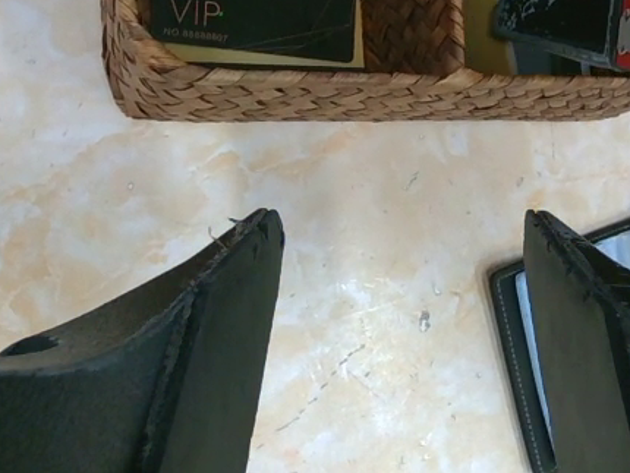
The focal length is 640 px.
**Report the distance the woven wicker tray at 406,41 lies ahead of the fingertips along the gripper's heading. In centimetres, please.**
11.3cm

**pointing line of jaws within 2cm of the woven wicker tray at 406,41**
no

